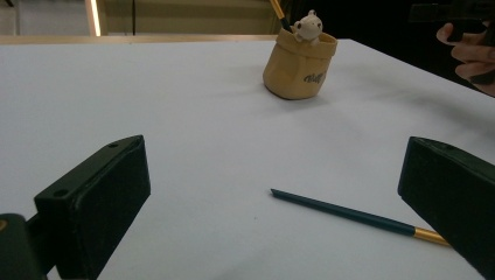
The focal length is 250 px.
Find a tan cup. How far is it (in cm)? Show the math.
Location: (295, 69)
Opposite edges: (285, 98), (307, 41)
Size in pixels = sqrt((307 - 285)^2 + (98 - 41)^2) = 61 px
True size: about 7.1 cm
Distance = focal length * true size / size in pixels = 250 * 7.1 / 61 = 29.1 cm
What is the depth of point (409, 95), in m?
0.441
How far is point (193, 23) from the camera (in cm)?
155.0
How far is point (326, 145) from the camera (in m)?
0.266
